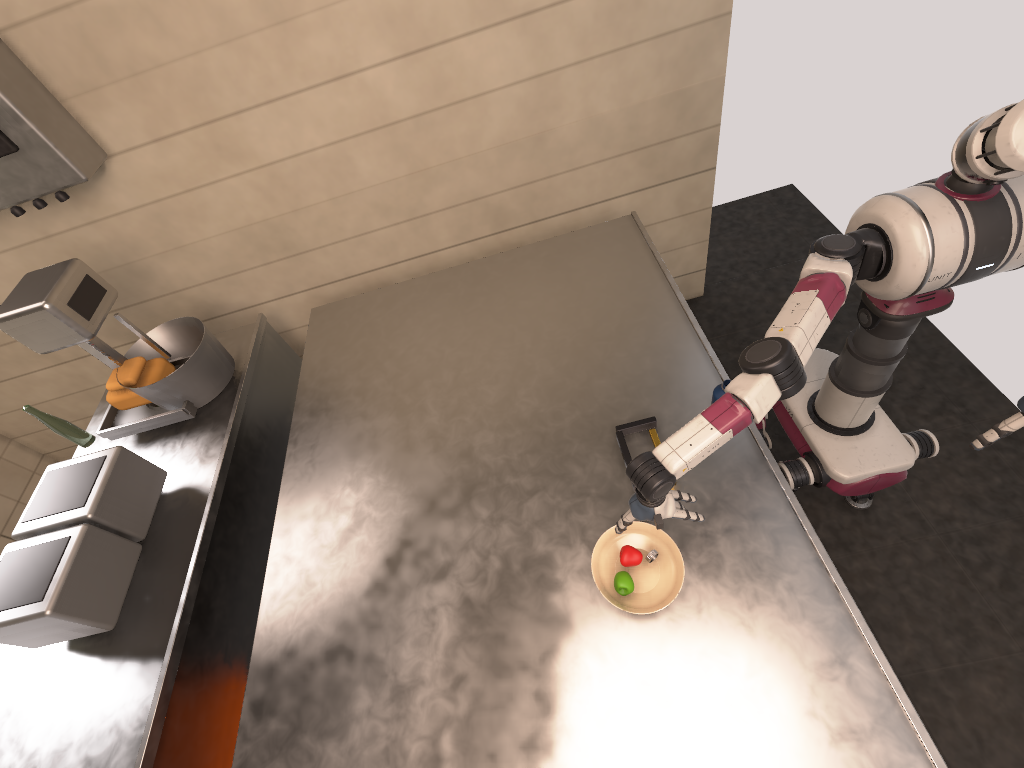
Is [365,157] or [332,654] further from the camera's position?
[365,157]

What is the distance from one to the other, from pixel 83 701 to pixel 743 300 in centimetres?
317.9

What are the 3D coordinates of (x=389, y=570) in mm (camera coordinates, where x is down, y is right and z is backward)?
(529, -347, -1365)

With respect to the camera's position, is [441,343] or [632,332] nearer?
[632,332]

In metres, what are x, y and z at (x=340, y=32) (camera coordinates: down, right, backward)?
(-1.183, -0.577, -1.622)

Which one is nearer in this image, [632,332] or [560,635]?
[560,635]

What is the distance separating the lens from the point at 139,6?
1.499m

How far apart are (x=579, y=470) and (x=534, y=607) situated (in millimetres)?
393

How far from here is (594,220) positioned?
2329mm

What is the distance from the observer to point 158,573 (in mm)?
1542

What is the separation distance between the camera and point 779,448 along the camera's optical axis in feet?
7.169

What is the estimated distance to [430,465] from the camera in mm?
1543

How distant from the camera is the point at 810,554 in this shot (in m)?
1.142

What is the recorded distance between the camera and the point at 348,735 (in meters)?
1.145

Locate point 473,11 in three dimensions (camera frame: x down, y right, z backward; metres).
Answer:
(-1.261, -0.130, -1.630)

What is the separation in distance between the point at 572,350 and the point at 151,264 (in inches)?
76.58

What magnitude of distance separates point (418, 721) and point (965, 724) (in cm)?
172.4

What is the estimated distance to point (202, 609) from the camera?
148.0cm

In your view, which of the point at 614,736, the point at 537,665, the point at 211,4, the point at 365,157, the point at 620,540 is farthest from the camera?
the point at 365,157

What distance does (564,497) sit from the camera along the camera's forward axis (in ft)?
4.501

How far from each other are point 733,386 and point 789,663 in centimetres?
62.7

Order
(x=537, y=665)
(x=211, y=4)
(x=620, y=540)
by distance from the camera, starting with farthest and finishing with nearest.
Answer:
1. (x=211, y=4)
2. (x=620, y=540)
3. (x=537, y=665)

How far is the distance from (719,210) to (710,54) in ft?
5.050
